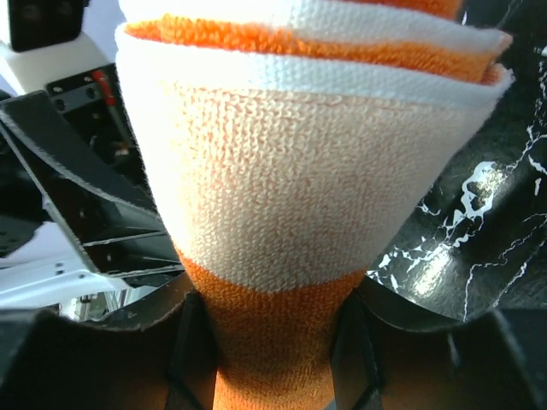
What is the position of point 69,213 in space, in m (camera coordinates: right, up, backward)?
(-0.105, -0.002, -0.168)

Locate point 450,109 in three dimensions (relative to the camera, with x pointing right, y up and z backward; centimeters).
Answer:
(3.6, 2.1, -6.9)

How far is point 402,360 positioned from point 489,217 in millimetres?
230

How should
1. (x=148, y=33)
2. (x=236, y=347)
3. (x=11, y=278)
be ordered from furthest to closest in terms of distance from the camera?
(x=11, y=278) → (x=236, y=347) → (x=148, y=33)

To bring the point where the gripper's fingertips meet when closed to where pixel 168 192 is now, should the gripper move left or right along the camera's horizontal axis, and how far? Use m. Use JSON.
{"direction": "left", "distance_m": 0.025}

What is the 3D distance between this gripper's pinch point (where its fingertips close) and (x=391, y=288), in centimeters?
18.9

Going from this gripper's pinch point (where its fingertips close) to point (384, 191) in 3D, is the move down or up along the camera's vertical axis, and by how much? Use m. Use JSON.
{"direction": "up", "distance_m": 0.023}

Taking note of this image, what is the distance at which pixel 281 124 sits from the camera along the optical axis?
0.06 m

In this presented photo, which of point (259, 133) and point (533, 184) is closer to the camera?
point (259, 133)

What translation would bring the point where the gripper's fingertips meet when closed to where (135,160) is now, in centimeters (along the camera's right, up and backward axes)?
(-8.7, 5.0, -6.1)

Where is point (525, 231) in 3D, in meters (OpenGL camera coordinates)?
(0.167, -0.016, -0.223)

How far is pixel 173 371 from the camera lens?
0.07 m

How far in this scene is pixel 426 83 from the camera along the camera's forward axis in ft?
0.21

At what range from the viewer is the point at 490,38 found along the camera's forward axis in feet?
0.22

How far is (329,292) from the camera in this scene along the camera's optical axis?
0.09 meters

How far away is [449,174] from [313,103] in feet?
0.78

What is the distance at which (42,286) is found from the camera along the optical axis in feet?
1.28

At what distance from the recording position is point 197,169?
0.07 m

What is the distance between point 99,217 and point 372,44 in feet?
0.55

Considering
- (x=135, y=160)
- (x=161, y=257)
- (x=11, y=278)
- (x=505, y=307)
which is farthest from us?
(x=11, y=278)

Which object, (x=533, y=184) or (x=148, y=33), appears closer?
(x=148, y=33)

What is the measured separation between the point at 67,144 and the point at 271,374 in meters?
0.14

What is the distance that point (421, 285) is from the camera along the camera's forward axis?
0.909ft

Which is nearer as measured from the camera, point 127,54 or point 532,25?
point 127,54

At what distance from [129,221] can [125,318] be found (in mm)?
117

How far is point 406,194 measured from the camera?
0.08 metres

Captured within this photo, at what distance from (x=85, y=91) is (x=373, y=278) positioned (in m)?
0.27
